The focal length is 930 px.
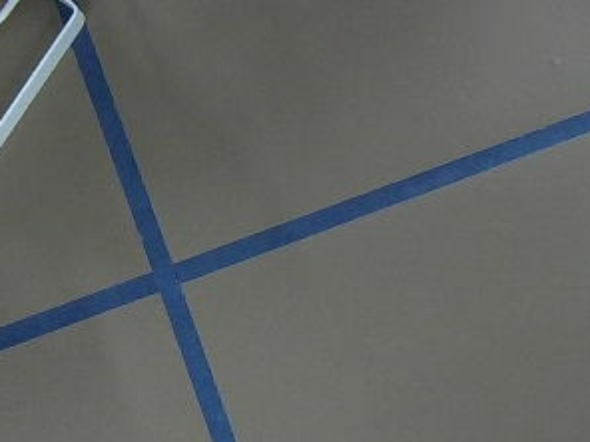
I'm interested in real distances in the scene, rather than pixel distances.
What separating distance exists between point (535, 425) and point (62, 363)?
219 mm

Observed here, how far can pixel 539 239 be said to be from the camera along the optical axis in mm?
430

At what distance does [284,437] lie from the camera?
1.403 ft

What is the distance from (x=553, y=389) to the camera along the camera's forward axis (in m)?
0.424

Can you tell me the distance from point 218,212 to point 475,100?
0.435 feet

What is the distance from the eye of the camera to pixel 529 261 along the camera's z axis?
0.430 m

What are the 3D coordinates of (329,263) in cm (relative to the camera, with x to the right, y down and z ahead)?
(1.6, 2.0, 43.3)

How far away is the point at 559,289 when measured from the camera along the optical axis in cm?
42.8

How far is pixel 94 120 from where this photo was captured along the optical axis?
0.442m

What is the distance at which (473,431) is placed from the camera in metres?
0.424

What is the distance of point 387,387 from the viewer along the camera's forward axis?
42.7 centimetres

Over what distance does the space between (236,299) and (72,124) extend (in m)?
0.112

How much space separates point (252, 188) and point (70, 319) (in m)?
0.102

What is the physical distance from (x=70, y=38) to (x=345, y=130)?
0.444 feet

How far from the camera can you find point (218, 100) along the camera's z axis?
441mm

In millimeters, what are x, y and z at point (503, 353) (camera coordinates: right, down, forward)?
(97, 62, 427)

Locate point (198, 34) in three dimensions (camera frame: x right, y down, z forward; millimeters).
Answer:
(-45, -88, 444)

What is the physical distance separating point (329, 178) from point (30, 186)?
138mm
